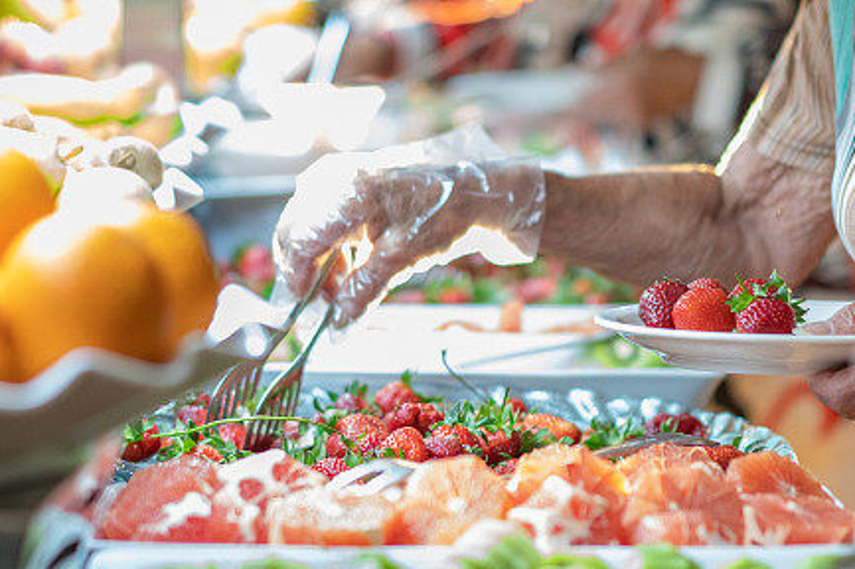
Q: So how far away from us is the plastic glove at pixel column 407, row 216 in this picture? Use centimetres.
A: Approx. 155.7 cm.
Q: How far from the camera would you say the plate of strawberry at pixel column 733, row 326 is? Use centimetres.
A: Approx. 139.0 cm.
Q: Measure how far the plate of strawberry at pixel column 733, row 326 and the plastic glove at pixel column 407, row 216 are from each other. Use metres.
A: Approx. 0.272 m.
